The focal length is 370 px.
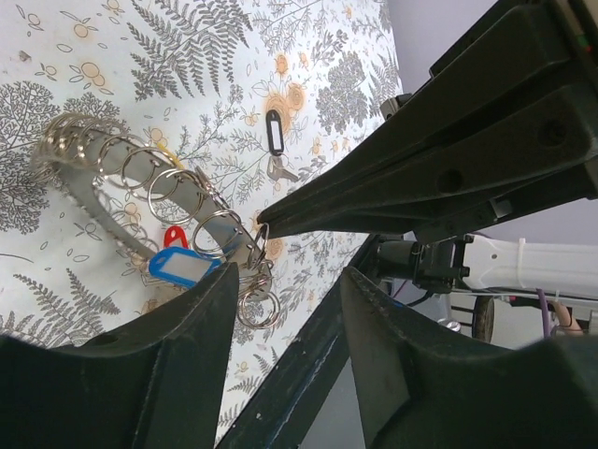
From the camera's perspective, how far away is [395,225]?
185mm

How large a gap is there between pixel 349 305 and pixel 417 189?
0.050 metres

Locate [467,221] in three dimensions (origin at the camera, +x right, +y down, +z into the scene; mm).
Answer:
(78, -3, 162)

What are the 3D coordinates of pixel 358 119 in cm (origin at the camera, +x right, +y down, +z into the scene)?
(9.9, -16.0, 54.1)

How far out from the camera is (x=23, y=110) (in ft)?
0.697

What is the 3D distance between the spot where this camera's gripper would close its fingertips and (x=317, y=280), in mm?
324

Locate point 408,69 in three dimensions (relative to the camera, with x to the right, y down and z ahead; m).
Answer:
(0.219, -0.295, 0.679)

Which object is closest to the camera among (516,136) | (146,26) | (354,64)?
(516,136)

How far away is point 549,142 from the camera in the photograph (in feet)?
0.361

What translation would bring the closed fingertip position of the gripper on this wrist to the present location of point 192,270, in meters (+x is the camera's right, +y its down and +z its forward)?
(-0.047, 0.003, 0.030)

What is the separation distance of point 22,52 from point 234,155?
174 mm

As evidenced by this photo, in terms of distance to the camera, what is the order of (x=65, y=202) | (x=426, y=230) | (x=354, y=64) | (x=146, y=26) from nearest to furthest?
1. (x=426, y=230)
2. (x=65, y=202)
3. (x=146, y=26)
4. (x=354, y=64)

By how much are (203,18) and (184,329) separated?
312mm

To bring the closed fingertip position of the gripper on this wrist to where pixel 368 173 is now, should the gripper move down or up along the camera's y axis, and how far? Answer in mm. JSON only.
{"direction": "up", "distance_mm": 39}

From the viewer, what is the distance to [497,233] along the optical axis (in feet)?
2.494

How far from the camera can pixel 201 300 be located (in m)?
0.102

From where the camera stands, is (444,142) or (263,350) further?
(263,350)

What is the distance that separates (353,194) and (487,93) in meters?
0.057

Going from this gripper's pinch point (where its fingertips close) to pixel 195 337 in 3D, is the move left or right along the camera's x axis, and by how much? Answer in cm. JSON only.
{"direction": "left", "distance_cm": 2.1}

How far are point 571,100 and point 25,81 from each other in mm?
265

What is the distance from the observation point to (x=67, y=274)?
0.234 meters

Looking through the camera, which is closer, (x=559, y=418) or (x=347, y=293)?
(x=559, y=418)

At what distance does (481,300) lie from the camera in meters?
2.005

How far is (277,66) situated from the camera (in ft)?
1.288

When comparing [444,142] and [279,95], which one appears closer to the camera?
[444,142]

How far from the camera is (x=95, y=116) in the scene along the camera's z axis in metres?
0.245

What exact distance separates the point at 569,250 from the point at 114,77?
49.5 cm
